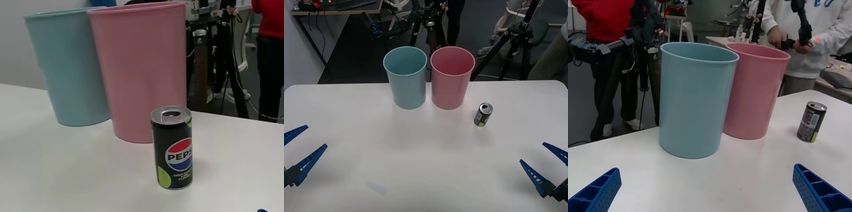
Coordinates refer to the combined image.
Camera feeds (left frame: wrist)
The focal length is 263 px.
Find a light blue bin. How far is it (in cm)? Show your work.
Pixel: (67, 64)
Edge pixels: (58, 12), (76, 126)
Span in pixels = sqrt((76 - 58)^2 + (126 - 12)^2) = 115 px
Physical span: about 22.3 cm
Depth = focal length * physical span / span in pixels = 263 * 22.3 / 115 = 51.0 cm
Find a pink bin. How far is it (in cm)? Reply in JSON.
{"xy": [141, 68], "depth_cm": 40.5}
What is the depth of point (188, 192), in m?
0.35
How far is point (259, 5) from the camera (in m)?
1.49
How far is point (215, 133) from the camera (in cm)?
48.7
